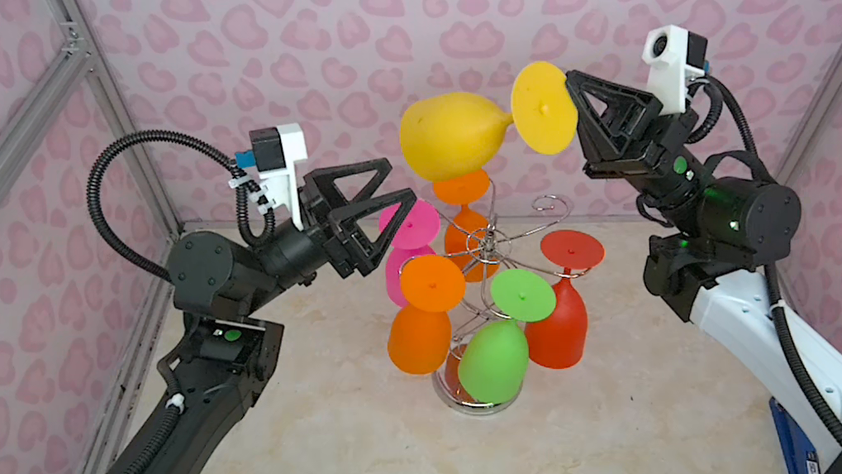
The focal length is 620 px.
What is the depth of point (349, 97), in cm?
105.2
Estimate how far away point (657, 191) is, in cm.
56.1
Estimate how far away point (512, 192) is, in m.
1.219
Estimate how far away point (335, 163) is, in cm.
115.5
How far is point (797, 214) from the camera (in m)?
0.514
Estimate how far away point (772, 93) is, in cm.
105.5
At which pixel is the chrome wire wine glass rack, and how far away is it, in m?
(484, 250), 0.760 m
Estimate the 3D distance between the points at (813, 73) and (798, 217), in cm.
67.1
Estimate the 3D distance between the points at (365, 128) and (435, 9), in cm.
24.6
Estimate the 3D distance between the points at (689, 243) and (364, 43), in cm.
62.9
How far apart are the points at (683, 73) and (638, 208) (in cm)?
12.3
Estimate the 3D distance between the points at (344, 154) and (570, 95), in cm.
68.4
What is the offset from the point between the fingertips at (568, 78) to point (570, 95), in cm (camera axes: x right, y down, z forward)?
0.2, 1.4, 0.2
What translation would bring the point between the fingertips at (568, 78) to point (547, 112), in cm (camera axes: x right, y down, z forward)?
-2.0, 3.1, -0.9
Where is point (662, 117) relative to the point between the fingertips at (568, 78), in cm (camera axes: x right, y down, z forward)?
8.5, 2.9, 1.7
